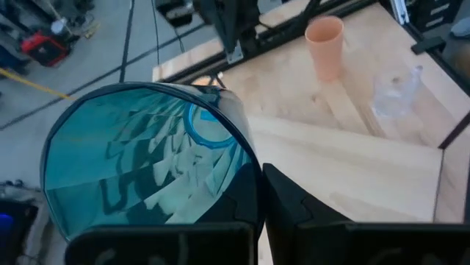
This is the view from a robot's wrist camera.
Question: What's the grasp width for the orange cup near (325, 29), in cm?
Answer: approx. 6.8 centimetres

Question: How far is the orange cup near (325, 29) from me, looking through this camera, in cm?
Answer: approx. 51.4 centimetres

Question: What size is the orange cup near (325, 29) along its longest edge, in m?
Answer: approx. 0.142 metres

